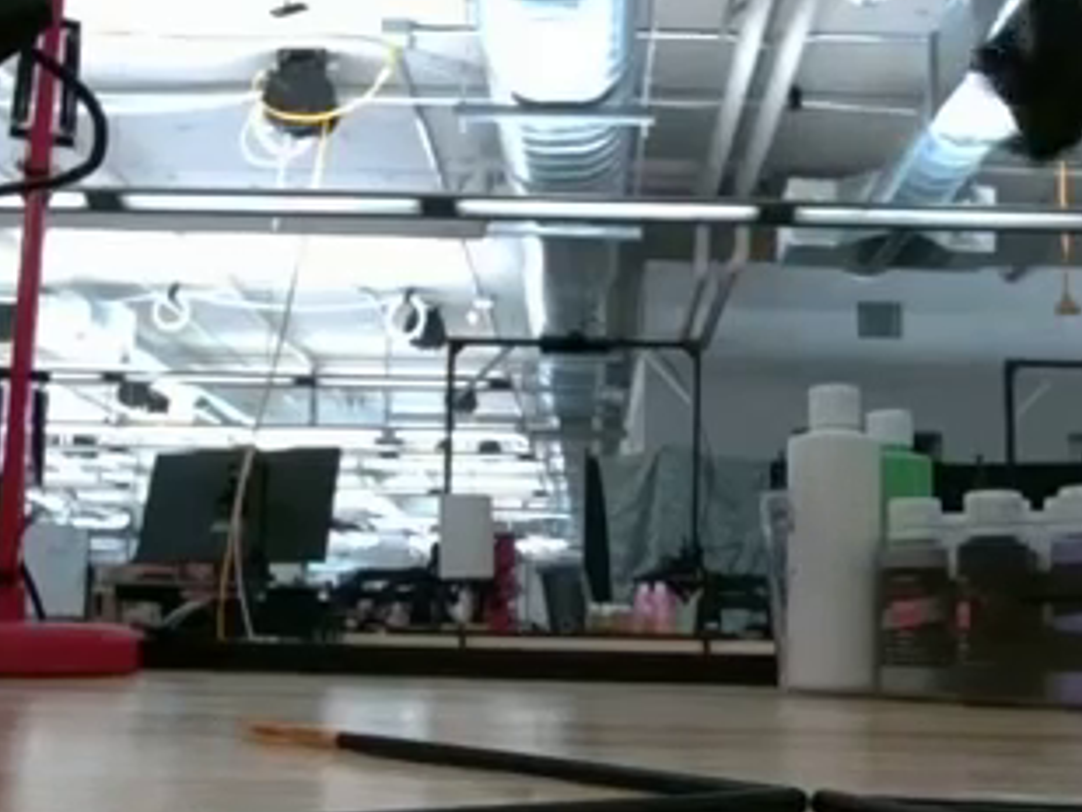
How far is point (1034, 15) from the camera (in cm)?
29.7
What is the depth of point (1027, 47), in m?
0.297
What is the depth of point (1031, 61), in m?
0.307
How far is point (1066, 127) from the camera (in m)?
0.344
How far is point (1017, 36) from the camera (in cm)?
30.3
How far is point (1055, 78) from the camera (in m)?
0.311
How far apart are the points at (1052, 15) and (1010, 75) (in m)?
0.023
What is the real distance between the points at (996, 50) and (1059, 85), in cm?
2.0
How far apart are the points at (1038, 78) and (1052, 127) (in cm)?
2.8
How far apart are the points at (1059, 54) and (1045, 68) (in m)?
0.015
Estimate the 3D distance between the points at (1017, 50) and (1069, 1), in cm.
1.8
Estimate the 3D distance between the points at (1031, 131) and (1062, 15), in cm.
3.5
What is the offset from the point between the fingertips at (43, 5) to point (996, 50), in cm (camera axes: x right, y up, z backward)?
28.3, -3.6, 5.5
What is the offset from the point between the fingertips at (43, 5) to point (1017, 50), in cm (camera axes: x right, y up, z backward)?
28.7, -3.7, 5.7
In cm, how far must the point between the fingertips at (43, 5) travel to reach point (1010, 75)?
29.6
